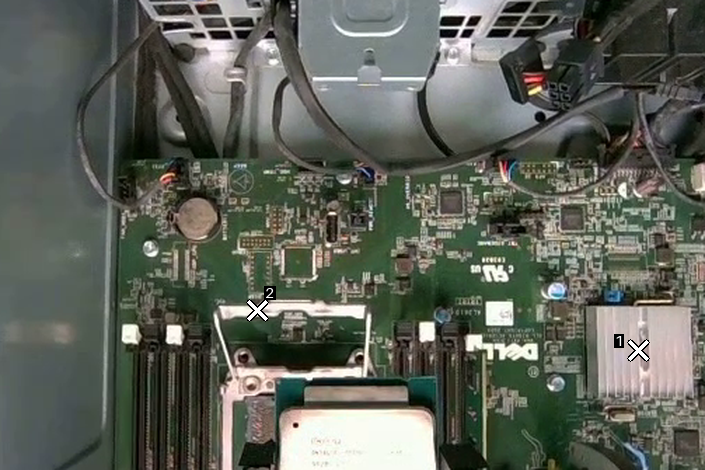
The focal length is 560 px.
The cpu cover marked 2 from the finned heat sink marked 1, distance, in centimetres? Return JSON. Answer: {"value_cm": 17.7}
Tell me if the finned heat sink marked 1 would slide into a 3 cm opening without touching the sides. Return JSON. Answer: {"value": false}
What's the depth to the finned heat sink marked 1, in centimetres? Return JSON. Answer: {"value_cm": 25.1}
